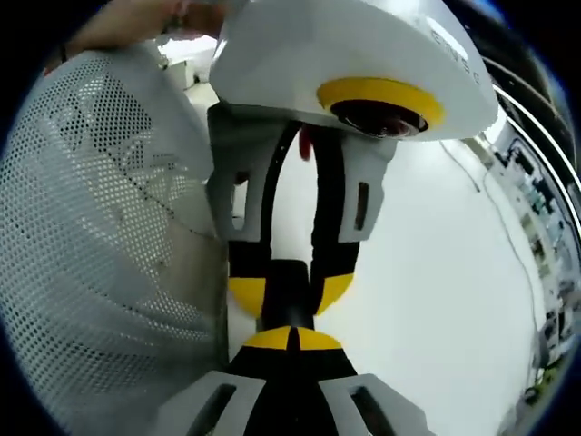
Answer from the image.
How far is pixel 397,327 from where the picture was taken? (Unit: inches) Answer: The camera is 5.8 in from pixel 397,327.
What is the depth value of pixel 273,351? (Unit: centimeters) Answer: It's about 7.7 cm away.
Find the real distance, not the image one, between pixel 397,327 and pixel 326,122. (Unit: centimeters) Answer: Estimated: 17.9 cm.
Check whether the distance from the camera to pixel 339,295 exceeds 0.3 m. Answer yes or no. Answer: no
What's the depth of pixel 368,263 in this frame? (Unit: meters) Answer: The camera is 0.179 m from pixel 368,263.
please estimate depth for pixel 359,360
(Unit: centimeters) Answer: It's 12.8 cm away.
